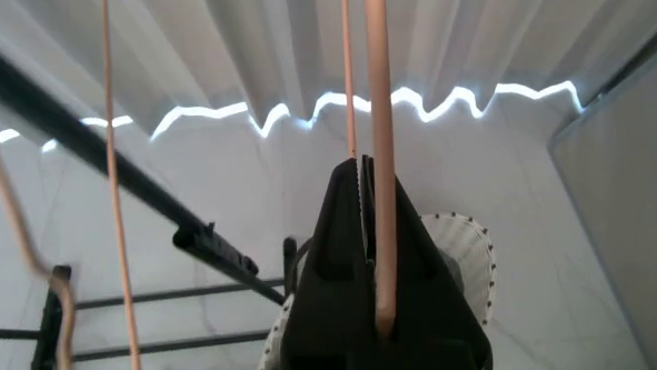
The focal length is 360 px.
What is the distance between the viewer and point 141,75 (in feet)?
3.57

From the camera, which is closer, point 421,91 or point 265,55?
point 265,55

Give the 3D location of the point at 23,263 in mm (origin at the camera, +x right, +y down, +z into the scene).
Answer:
(-965, 250, 1126)

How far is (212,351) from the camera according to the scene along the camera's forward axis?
1015mm

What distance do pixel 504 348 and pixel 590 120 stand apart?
73.0 centimetres

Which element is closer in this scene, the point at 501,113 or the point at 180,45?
the point at 180,45

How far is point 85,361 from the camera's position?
3.324 ft

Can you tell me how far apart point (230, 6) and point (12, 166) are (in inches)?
40.90

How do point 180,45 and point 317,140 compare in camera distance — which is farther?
point 317,140

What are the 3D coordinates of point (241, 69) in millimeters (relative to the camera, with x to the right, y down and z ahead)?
(-253, -338, 1040)

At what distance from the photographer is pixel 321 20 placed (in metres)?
0.93

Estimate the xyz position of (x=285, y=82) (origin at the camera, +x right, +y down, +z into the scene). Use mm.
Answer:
(-135, -320, 1113)

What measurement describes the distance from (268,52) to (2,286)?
109.2 centimetres

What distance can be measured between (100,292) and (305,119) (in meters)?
0.85

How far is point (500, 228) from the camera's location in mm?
1111

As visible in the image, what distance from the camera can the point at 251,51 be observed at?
39.37 inches

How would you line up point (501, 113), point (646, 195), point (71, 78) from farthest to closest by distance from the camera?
1. point (501, 113)
2. point (71, 78)
3. point (646, 195)

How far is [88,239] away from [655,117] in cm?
166.4

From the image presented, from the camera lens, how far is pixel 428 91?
1.21m

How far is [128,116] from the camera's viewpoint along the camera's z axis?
117.9 centimetres

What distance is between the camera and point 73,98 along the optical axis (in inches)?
45.59

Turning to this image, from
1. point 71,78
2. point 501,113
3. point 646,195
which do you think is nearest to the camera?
point 646,195

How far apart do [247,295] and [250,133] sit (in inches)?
21.73
